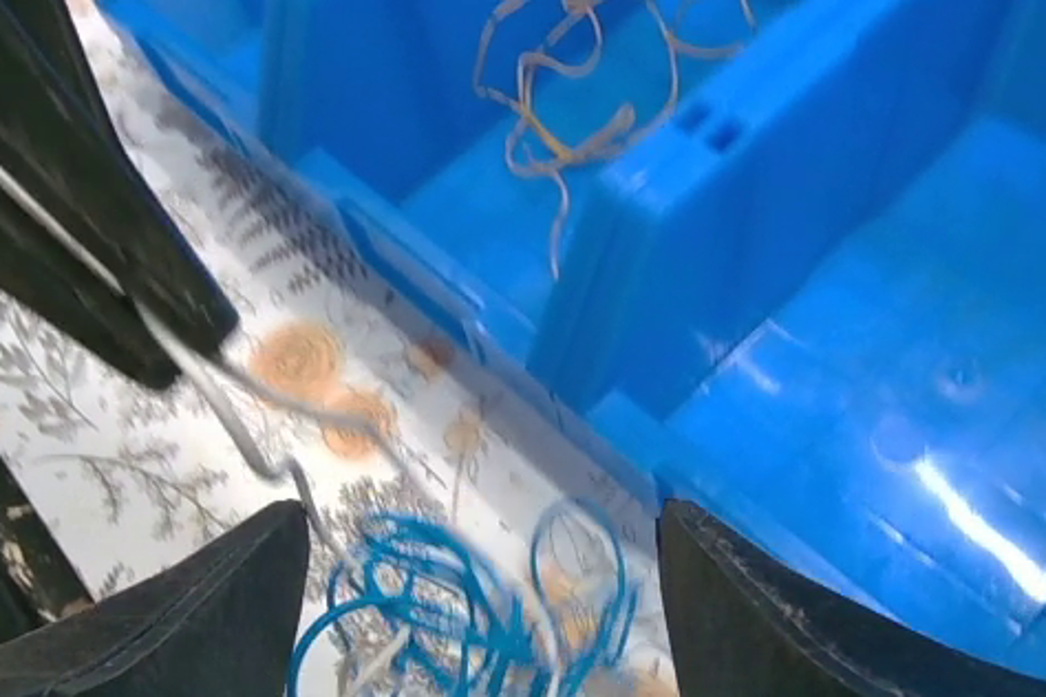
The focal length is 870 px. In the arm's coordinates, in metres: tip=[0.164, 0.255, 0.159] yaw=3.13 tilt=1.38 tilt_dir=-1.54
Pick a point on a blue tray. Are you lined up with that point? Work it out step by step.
Blue tray: at (868, 312)
Going straight down, the gripper lands at: (572, 690)
Gap right in the image ~ 0.113 m
Gap up in the image ~ 0.128 m
Image right, in the arm's axes = (cos(yaw), sin(yaw)) = (cos(3.13), sin(3.13)) = (-1.000, 0.012)
Image up, in the arm's axes = (-sin(yaw), cos(yaw)) = (-0.012, -1.000)
Move = gap right * image right + gap up * image up = 0.113 * (-1.000, 0.012) + 0.128 * (-0.012, -1.000) = (-0.115, -0.127) m
Goal = tip + move = (0.164, 0.255) + (-0.115, -0.127) = (0.049, 0.128) m
Distance to move = sqrt((-0.115)**2 + (-0.127)**2) = 0.171 m
Lined up (within 0.02 m)? 0.171 >= 0.02, so no
